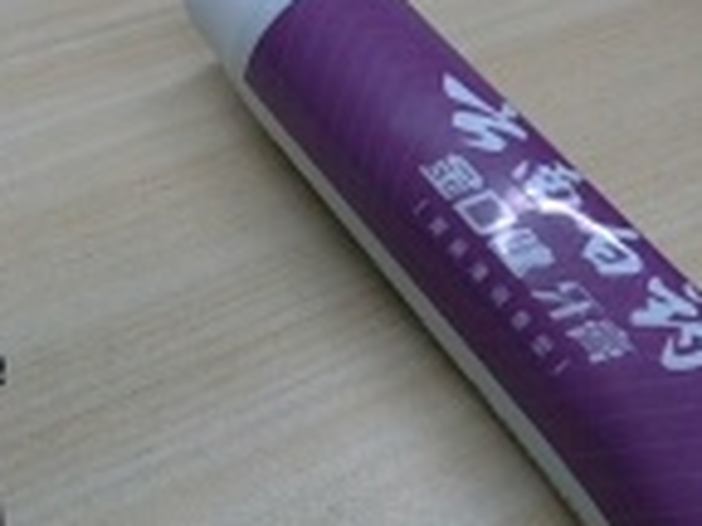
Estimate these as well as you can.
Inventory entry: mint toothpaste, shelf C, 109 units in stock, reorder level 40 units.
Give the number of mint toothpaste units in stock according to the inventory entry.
109 units
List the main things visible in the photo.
A purple and white toothpaste tube on a light wood-grain surface.
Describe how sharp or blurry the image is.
Blurry and low resolution
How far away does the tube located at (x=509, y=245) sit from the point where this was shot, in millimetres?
145 millimetres.
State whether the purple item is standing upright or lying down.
Lying down
